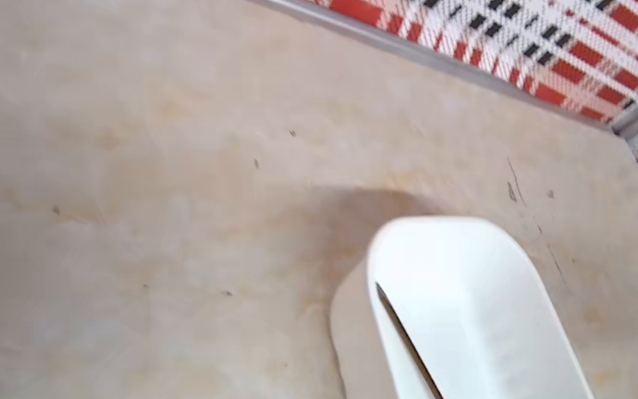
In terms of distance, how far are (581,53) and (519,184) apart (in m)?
0.272

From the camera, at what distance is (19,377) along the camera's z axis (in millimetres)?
244

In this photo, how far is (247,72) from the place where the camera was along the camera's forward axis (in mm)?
426

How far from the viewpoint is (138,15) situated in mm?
400

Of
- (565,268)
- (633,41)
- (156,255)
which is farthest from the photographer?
(633,41)

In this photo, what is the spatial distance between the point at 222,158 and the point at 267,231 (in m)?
0.060

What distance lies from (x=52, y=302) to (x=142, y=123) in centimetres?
12.8

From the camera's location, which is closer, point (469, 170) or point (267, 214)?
point (267, 214)

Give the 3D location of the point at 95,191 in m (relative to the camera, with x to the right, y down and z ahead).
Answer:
(-0.126, -0.006, 0.307)

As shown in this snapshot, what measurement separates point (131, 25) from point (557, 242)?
0.442 meters

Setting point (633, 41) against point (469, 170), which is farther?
point (633, 41)

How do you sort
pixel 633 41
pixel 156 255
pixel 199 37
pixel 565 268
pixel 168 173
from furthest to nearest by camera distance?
pixel 633 41, pixel 565 268, pixel 199 37, pixel 168 173, pixel 156 255

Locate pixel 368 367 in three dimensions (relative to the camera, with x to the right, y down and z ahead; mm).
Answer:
(29, 85, 284)

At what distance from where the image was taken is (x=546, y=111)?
677mm

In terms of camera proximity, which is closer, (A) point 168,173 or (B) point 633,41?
(A) point 168,173

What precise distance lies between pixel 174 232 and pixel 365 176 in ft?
0.552

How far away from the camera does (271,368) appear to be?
0.985ft

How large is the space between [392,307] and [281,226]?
9.4 cm

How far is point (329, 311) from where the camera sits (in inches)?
13.32

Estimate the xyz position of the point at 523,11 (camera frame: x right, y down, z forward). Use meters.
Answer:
(0.256, -0.219, 0.604)

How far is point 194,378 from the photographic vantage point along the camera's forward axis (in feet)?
0.913

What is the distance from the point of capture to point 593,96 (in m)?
0.768

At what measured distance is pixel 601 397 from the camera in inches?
16.89
